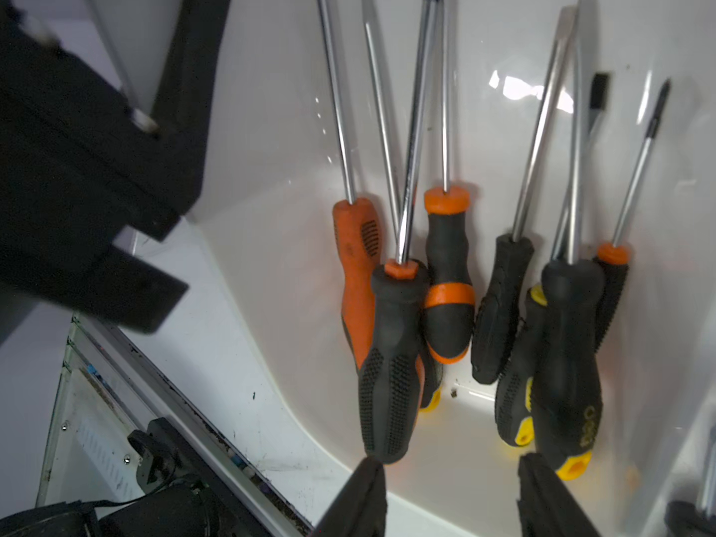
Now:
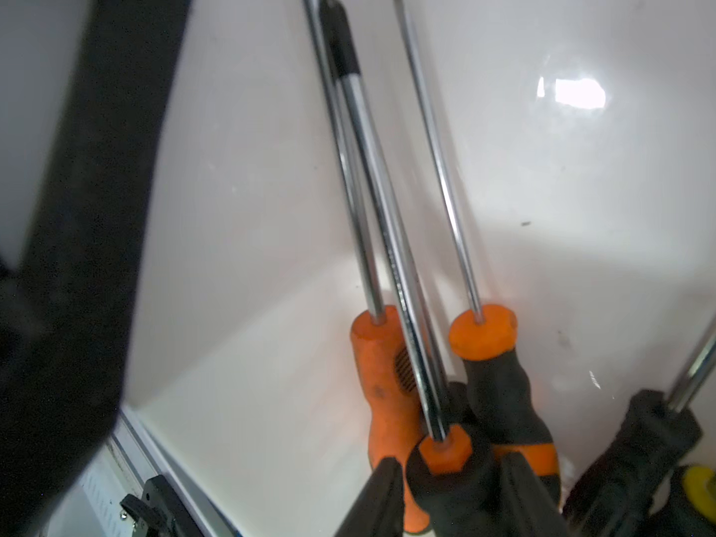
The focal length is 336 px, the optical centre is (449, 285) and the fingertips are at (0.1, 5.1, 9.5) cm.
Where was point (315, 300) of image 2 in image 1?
[302, 194]
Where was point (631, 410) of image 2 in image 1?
[497, 246]
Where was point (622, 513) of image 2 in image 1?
[496, 312]
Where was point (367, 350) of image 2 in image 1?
[343, 217]
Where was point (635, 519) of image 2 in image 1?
[506, 321]
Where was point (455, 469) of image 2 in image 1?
[408, 278]
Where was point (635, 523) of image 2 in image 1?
[507, 324]
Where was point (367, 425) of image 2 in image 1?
[340, 288]
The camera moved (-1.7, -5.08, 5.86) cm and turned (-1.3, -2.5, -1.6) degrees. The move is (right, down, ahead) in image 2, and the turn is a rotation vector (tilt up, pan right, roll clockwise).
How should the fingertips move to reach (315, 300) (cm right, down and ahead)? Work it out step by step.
Same point in image 1: (302, 194)
Lens distortion: small, but non-square pixels can throw off triangulation
Depth by eye ≈ 9.4 cm
Right of the camera = (x - centre x) * depth / focal length = (315 - 449) * 9.4 / 336 = -3.7 cm
Down from the camera = (y - centre y) * depth / focal length = (300 - 285) * 9.4 / 336 = 0.4 cm
From the fingertips = (right, down, depth) - fingertips = (-3.7, 0.4, 9.4) - (0.1, 5.1, 9.5) = (-3.8, -4.7, -0.1) cm
Between the fingers? no
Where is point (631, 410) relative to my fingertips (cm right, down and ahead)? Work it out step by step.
Same point in image 1: (497, 246)
Lens distortion: small
Without the rotation = (497, 246) rotated by (1.3, 2.5, 1.6) degrees = (513, 240)
Shift in y = 240 - 410 = -170 px
Pixels from centre = 240 - 285 = -45 px
Depth = (focal length * move down - pixels from centre * move ahead) / shift = (336 * (-5.08) - (-45) * 5.86) / (-170) = (-1706.88 - (-263.7)) / (-170) = -1443.18 / (-170) = 8.5 cm
Right of the camera ≈ 4.6 cm
Down from the camera ≈ 3.0 cm
From the fingertips = (right, down, depth) - fingertips = (4.6, 3.0, 8.5) - (0.1, 5.1, 9.5) = (4.5, -2.1, -1.0) cm
Between the fingers? no
